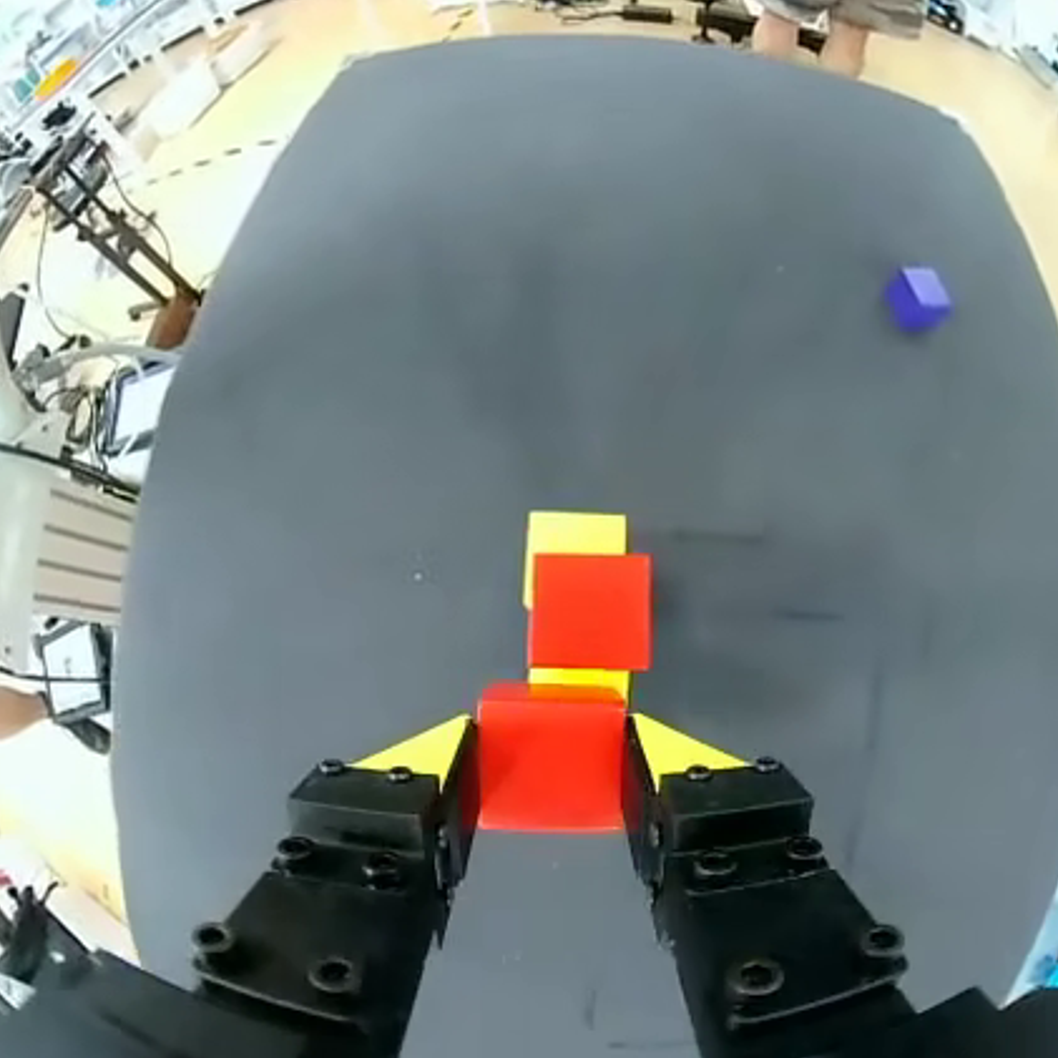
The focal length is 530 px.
Q: Which of the small purple cube @ <918, 297> or the red cube @ <589, 599> leaves more empty space between itself and the bottom of the image?
A: the small purple cube
Q: Were this image turned on its side counterclockwise, would the small purple cube @ <918, 297> be shown below or above the red cube @ <589, 599>?
A: above
Q: Looking from the camera, should the label 'the small purple cube @ <918, 297> is on the right of the red cube @ <589, 599>' be rejected?
A: no
